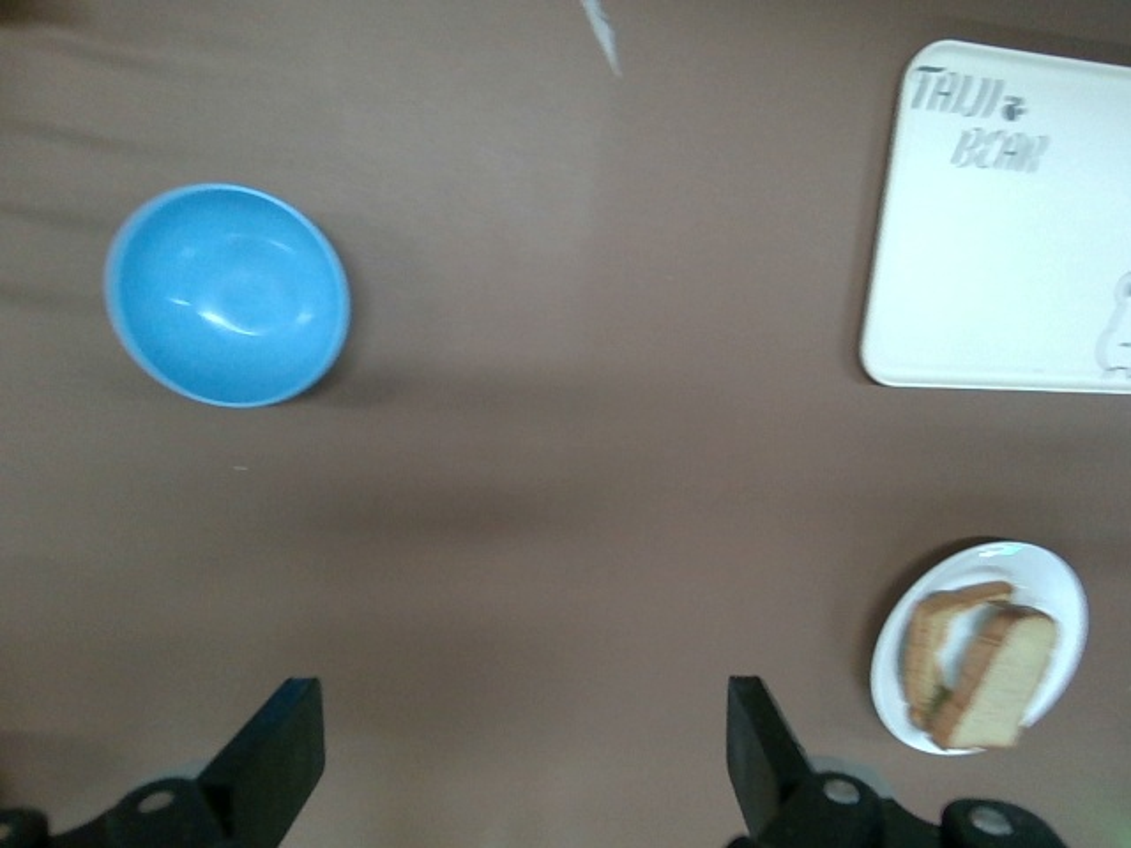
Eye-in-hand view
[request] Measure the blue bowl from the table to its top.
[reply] About 4.6 cm.
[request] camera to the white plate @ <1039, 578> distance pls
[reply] About 63.8 cm.
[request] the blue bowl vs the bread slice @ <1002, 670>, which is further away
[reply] The bread slice.
